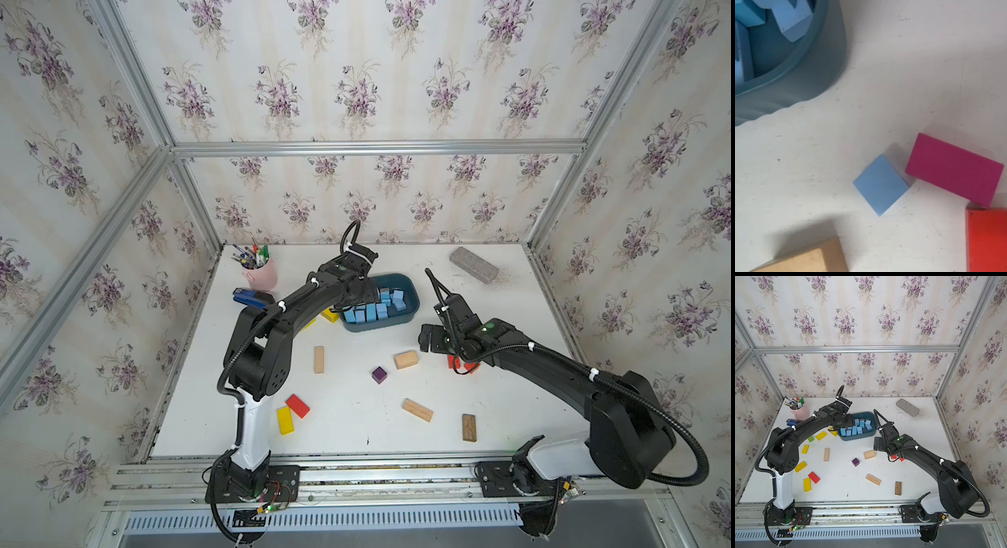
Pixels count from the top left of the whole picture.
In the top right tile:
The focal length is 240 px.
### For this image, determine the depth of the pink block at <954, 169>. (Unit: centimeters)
16.5cm

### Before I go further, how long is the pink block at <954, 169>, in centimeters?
6.0cm

